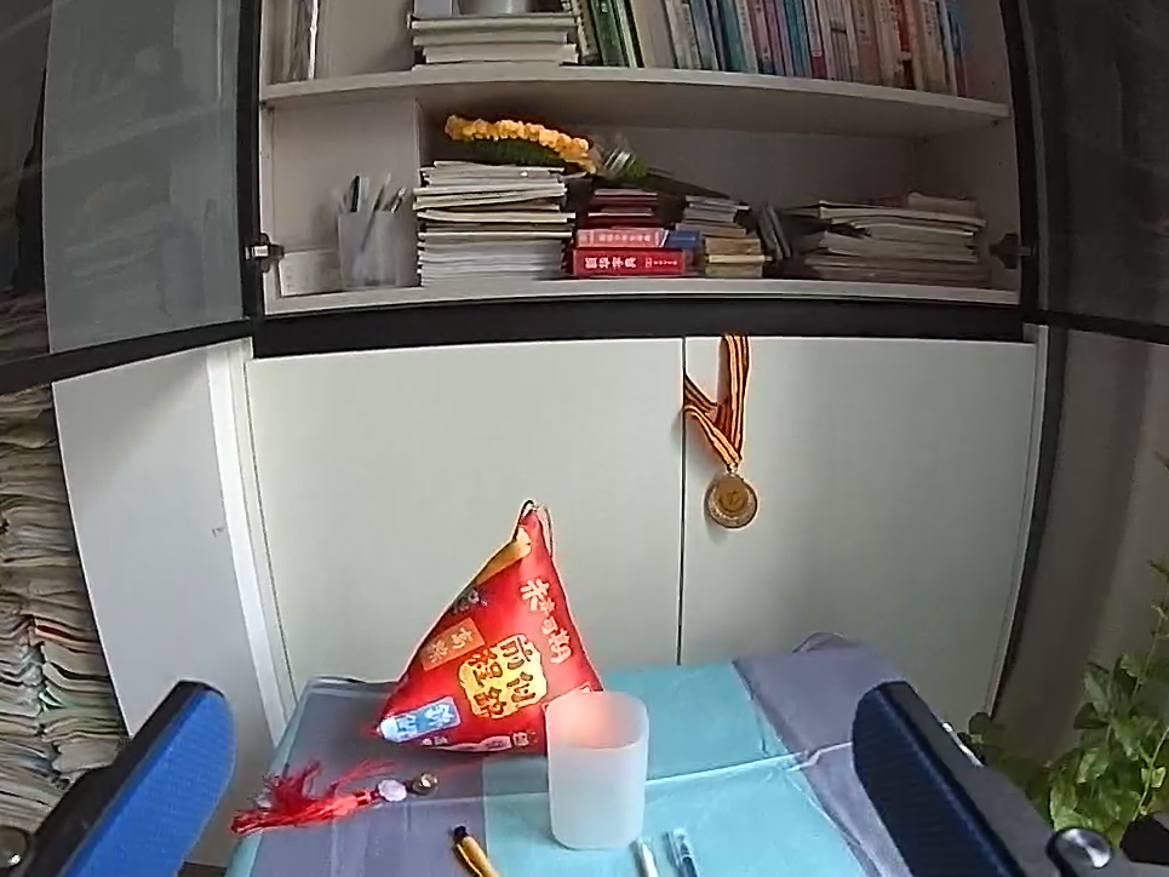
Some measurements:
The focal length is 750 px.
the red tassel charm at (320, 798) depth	0.514 m
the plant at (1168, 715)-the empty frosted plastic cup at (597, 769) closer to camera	The empty frosted plastic cup
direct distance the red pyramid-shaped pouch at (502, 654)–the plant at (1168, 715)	0.695 m
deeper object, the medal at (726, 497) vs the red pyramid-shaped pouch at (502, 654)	The medal
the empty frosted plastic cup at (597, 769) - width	0.066 m
